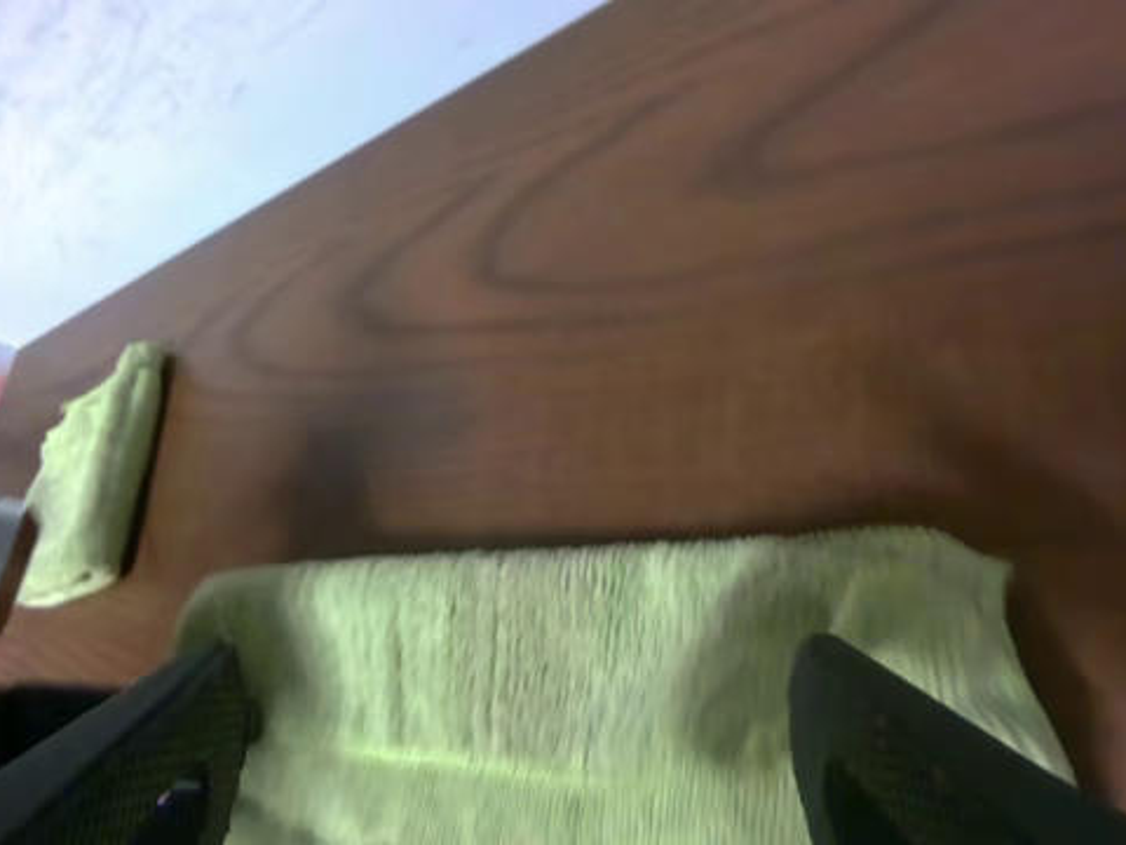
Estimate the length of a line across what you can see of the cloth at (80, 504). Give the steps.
Real span ≈ 15.7 cm
Edges: (55, 605), (116, 366)
Span in the image = √((116 - 55)² + (605 - 366)²) = 247 px
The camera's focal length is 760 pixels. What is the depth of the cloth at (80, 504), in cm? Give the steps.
Distance from the camera = focal length · real span / span in the image = 760 · 15.7 / 247 = 48.3 cm
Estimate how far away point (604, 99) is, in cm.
28.5
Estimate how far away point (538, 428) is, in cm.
24.9
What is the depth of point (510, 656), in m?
0.20
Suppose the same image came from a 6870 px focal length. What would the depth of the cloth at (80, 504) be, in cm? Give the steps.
Distance from the camera = focal length · real span / span in the image = 6870 · 15.7 / 247 = 436.7 cm
